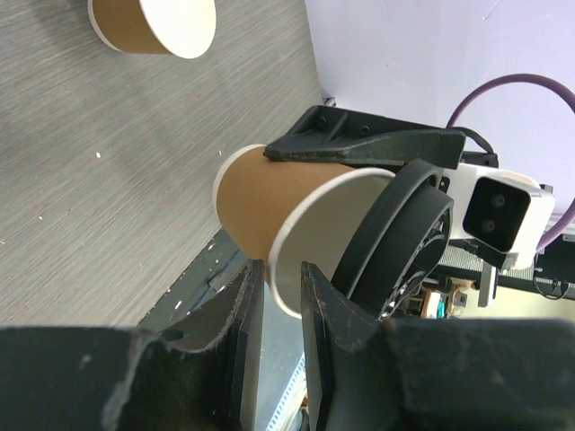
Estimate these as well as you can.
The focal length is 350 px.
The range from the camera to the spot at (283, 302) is 0.161 meters.
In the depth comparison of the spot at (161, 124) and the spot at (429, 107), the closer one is the spot at (161, 124).
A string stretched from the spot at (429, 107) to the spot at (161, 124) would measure 0.560 meters.
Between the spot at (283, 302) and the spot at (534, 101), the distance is 0.710 meters.
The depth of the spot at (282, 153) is 0.182 meters.
